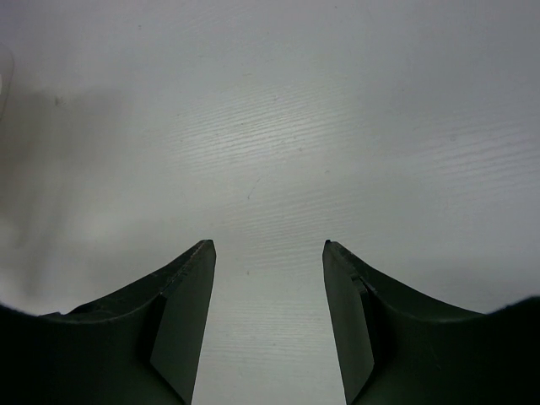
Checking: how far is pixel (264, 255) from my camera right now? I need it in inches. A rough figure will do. around 12 inches
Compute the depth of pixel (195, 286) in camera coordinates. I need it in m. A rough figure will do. around 0.11 meters
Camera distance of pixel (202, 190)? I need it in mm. around 319 millimeters
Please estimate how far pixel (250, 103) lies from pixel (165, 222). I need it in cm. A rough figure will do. around 15 centimeters
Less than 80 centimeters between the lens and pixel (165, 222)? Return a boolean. true
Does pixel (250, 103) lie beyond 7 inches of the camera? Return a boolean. true
